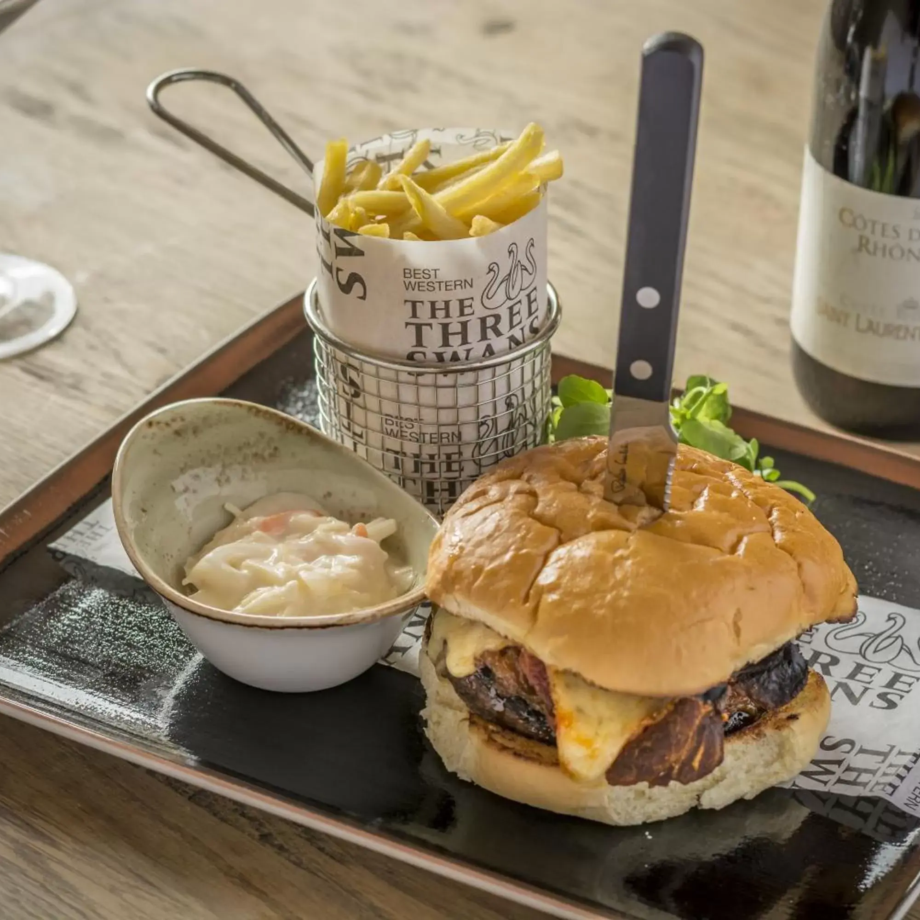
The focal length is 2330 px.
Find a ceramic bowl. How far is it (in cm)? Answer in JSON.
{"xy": [241, 473], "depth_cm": 75.1}
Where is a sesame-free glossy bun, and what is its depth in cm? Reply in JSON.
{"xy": [634, 570], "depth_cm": 64.4}
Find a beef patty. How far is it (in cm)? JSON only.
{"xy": [662, 735], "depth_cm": 64.1}
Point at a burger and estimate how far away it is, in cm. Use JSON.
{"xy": [627, 636], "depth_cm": 63.1}
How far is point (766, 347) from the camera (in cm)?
92.5
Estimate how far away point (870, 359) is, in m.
0.826
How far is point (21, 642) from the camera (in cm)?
72.9
